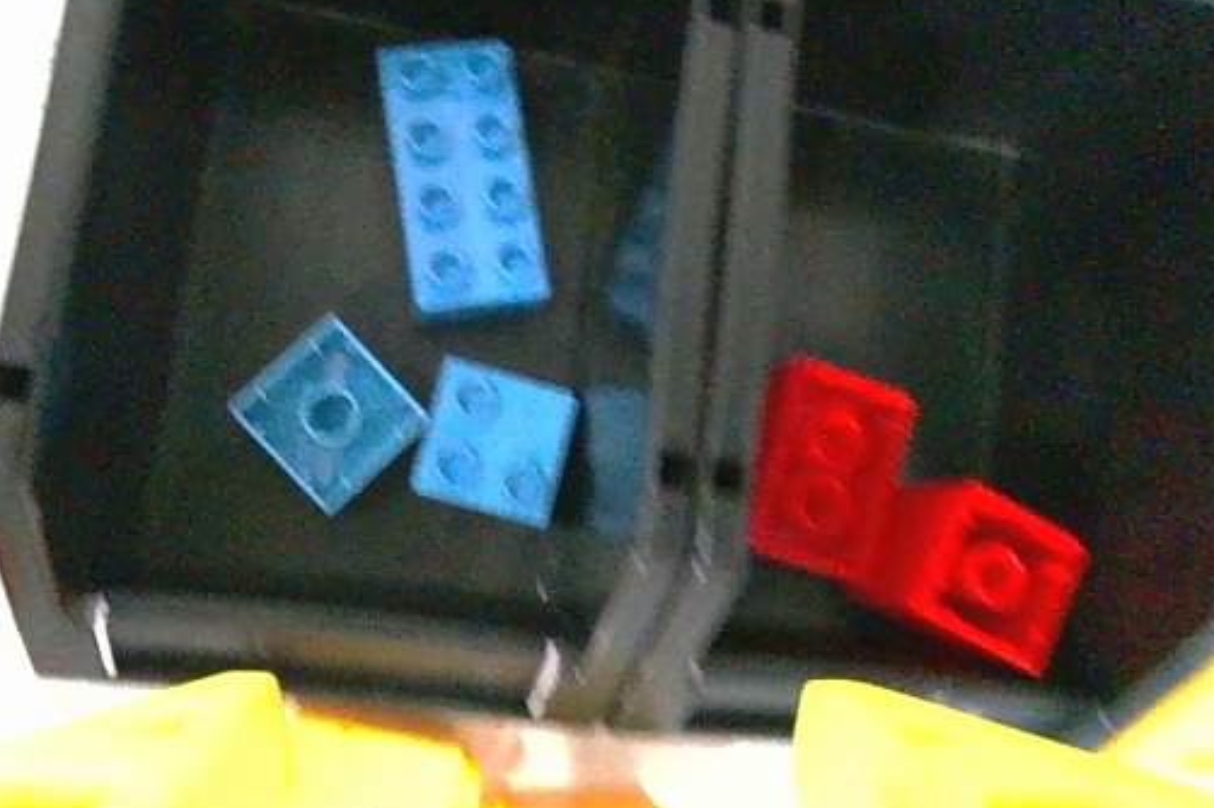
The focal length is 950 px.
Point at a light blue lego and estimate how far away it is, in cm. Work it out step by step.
Pixel: (325, 407)
Opposite edges: (278, 358), (382, 470)
Size in the image = √((382 − 278)² + (470 − 358)²) = 153 px
True size ≈ 3.4 cm
Depth = focal length × true size / size in the image = 950 × 3.4 / 153 = 21.1 cm
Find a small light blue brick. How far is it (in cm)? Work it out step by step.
Pixel: (496, 448)
Opposite edges: (477, 509), (514, 376)
Size in the image = √((514 − 477)² + (509 − 376)²) = 138 px
True size ≈ 3.2 cm
Depth = focal length × true size / size in the image = 950 × 3.2 / 138 = 22.0 cm
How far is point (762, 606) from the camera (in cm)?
24.8
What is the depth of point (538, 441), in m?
0.22
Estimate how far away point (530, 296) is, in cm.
22.8
